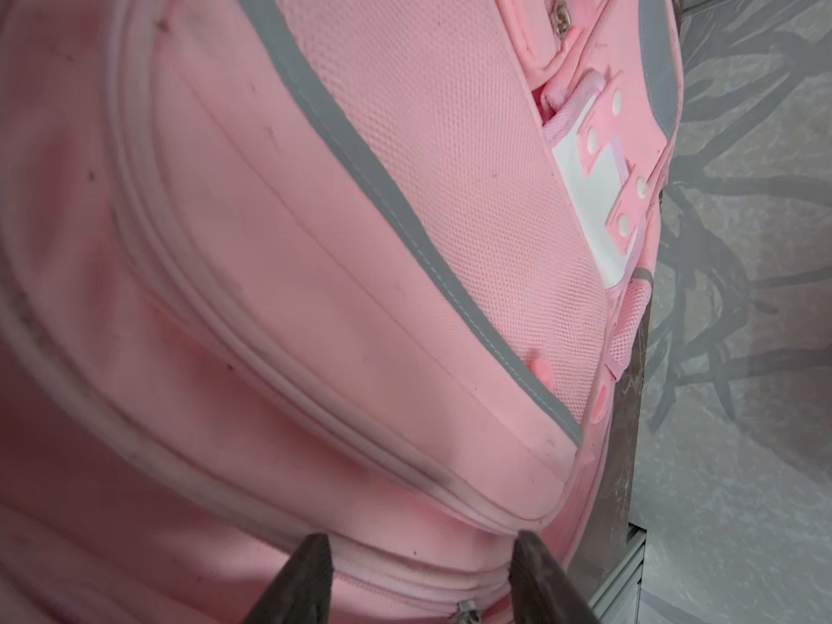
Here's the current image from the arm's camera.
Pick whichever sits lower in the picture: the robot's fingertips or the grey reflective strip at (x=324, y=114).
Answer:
the robot's fingertips
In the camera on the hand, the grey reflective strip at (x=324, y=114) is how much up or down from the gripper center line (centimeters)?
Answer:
9.1cm up
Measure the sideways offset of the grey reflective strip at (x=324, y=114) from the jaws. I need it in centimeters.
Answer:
2.2cm to the left
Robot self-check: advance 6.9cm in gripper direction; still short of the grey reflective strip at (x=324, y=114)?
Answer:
no
